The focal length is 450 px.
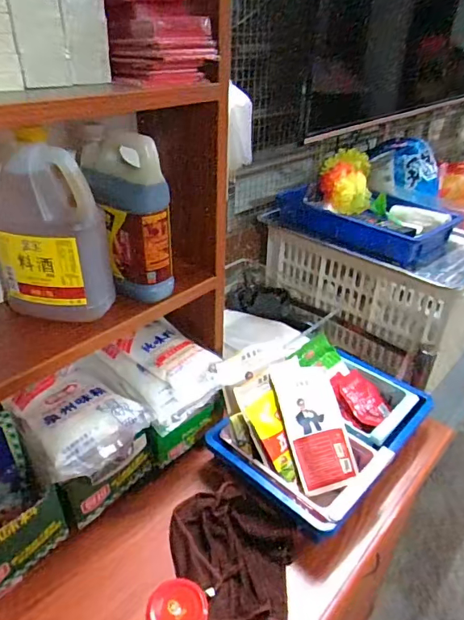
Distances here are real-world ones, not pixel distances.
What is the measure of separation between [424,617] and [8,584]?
1.45 m

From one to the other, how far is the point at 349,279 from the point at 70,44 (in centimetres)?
72.8

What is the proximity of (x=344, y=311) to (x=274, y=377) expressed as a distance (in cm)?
39.1

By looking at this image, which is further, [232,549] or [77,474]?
[232,549]

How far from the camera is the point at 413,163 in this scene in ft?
4.04

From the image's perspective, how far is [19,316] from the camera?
2.052 feet

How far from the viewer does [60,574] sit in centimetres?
63.4

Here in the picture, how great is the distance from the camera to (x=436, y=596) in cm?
153.2

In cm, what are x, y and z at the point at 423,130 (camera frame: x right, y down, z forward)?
(67.9, -63.5, 161.3)

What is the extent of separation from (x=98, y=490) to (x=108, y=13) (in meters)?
0.62

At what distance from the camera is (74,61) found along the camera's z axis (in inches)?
20.38

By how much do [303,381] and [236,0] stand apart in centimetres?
68.3

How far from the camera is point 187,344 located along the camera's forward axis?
2.489 ft

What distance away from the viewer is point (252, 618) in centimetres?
58.0

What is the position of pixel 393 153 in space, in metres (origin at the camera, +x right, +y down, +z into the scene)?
(0.438, -0.425, 1.235)

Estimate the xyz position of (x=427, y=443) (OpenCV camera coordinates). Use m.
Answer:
(0.369, 0.251, 0.857)

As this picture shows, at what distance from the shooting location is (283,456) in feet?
2.35

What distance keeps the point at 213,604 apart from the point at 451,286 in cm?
69.3

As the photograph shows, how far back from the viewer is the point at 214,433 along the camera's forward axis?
751mm

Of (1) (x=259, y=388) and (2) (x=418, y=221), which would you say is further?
(2) (x=418, y=221)

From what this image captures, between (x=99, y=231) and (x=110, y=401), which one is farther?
(x=110, y=401)

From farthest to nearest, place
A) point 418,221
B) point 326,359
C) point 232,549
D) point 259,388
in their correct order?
1. point 418,221
2. point 326,359
3. point 259,388
4. point 232,549

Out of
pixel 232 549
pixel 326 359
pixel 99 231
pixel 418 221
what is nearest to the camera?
pixel 99 231
